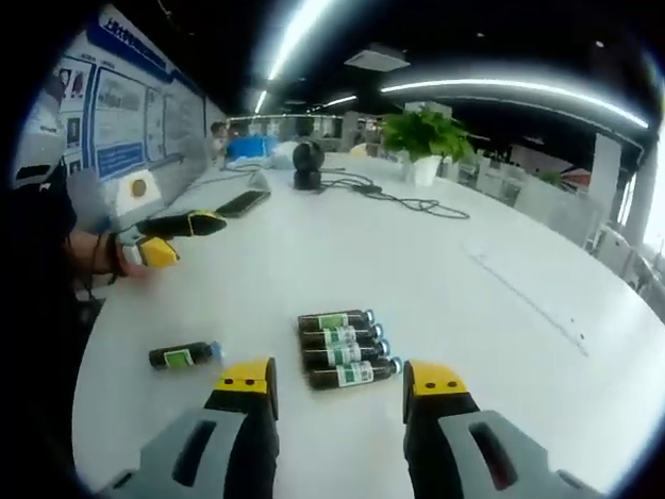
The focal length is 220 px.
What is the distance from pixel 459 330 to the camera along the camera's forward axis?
19.3 centimetres

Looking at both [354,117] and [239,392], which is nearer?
[239,392]

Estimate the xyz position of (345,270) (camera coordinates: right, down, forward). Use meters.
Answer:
(0.016, 0.027, 0.284)

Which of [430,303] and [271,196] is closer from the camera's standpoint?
[430,303]

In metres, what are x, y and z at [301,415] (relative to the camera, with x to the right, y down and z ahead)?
(-0.023, 0.114, 0.124)

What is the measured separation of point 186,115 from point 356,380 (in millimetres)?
4887

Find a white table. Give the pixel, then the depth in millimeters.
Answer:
(442, 269), 291 millimeters

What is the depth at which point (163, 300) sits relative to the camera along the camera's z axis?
0.212 meters

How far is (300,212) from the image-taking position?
0.466 metres

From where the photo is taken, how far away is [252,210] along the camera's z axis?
0.478 m

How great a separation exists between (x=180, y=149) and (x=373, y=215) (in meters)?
4.125

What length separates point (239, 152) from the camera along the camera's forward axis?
1.197 metres

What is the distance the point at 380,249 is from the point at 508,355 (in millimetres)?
233

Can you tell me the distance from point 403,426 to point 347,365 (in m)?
0.063

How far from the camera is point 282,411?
0.126 meters

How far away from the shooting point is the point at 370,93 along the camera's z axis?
4723 millimetres

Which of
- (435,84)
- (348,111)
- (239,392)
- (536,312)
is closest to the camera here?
(239,392)

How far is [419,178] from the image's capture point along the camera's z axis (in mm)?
788
